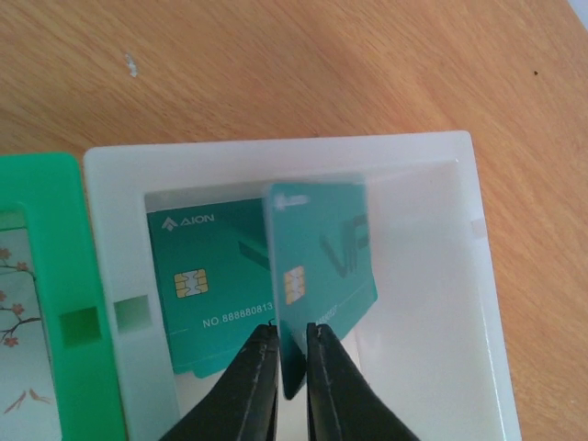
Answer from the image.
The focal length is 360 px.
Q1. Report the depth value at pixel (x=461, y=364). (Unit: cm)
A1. 13.3 centimeters or so.

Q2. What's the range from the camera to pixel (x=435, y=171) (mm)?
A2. The camera is 129 millimeters from pixel (x=435, y=171).

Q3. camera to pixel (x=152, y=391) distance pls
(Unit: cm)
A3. Roughly 7.4 centimeters from the viewpoint.

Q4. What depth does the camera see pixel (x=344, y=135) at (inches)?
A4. 7.8 inches from the camera.

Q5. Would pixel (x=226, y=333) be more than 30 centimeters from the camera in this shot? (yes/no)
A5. no

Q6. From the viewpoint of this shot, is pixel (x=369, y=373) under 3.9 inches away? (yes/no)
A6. no

